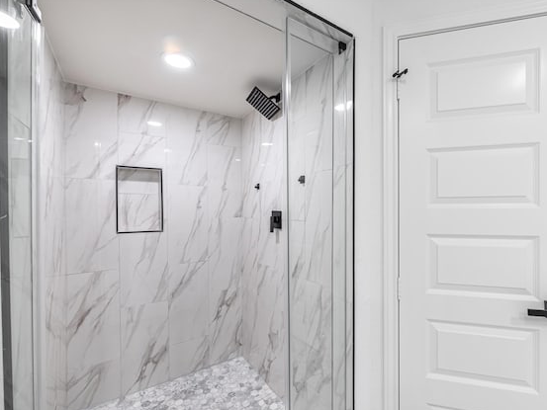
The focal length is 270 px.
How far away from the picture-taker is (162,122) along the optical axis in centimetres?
217

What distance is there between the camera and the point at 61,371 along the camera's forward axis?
1745 mm

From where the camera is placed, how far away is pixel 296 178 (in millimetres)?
1106

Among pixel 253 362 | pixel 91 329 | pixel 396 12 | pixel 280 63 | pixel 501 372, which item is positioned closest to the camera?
pixel 501 372

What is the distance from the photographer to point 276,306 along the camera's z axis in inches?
79.3

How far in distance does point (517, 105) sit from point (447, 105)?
24 centimetres

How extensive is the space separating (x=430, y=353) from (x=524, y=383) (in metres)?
0.33

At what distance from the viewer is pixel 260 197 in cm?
222

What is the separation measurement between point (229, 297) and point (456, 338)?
5.98 ft

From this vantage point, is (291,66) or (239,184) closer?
(291,66)

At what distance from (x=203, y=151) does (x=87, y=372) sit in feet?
5.82

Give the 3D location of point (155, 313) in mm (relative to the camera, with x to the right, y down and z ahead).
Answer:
(-902, 842, 2143)

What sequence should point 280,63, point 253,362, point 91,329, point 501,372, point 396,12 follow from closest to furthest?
point 501,372
point 396,12
point 280,63
point 91,329
point 253,362

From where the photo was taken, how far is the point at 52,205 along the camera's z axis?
5.22 feet

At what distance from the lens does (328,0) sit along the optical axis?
1.13 m

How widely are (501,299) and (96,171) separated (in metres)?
2.39

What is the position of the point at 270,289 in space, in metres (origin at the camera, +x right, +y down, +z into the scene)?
(-0.02, 0.66, 2.09)

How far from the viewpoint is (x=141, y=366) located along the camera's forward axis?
81.7 inches

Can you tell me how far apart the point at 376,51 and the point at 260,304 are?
1.93 m

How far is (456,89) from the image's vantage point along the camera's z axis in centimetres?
108

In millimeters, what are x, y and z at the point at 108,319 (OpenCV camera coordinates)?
(-1154, 808, 1972)

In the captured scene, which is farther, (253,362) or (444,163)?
(253,362)

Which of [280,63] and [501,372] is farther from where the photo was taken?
[280,63]
